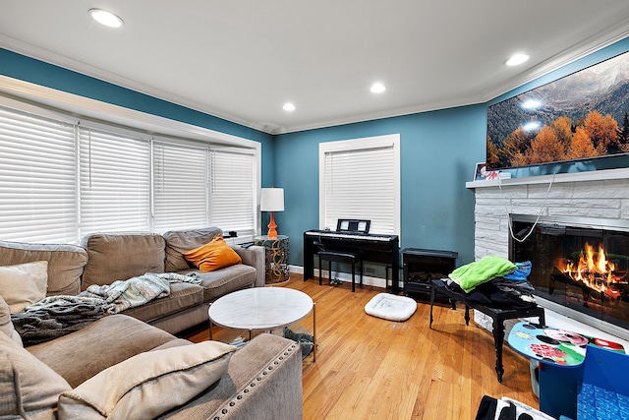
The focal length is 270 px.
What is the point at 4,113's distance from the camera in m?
2.25

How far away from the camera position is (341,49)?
2250mm

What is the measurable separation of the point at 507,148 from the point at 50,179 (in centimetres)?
430

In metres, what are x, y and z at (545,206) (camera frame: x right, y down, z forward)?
(1.96, -0.03, 2.28)

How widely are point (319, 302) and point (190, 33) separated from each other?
2961 mm

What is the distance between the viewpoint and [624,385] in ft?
4.13

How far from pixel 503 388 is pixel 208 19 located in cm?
320

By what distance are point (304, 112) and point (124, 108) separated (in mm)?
2137

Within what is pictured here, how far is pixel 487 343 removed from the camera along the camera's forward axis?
2.33m

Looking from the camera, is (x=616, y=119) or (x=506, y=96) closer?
(x=616, y=119)

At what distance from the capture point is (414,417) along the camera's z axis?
61.4 inches

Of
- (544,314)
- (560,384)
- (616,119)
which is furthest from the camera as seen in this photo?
(544,314)

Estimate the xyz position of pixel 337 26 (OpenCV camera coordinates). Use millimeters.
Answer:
(167, -1328, 1947)

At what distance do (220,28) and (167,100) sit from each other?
5.37ft

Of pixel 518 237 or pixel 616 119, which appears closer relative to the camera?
pixel 616 119

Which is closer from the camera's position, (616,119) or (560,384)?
(560,384)

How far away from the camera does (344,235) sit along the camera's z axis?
3824 mm

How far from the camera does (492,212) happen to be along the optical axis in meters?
2.77

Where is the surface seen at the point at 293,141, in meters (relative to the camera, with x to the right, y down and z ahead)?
(-0.36, -1.18, 4.62)

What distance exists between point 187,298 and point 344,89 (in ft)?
8.77

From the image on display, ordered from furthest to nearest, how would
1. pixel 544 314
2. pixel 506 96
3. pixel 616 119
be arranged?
pixel 506 96, pixel 544 314, pixel 616 119

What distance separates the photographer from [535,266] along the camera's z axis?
2.46 metres

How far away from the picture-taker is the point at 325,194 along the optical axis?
436cm
